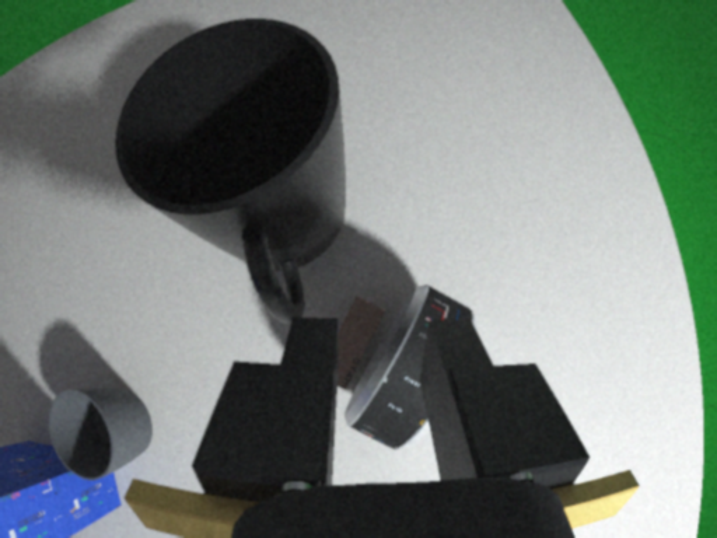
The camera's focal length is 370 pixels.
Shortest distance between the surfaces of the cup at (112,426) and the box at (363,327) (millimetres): 130
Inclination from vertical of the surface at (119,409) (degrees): 2
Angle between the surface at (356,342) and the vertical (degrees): 90
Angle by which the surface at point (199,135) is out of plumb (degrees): 1
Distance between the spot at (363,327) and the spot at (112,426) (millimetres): 169
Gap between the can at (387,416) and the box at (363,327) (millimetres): 5
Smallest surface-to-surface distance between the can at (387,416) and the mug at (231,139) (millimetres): 42
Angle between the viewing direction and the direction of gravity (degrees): 10
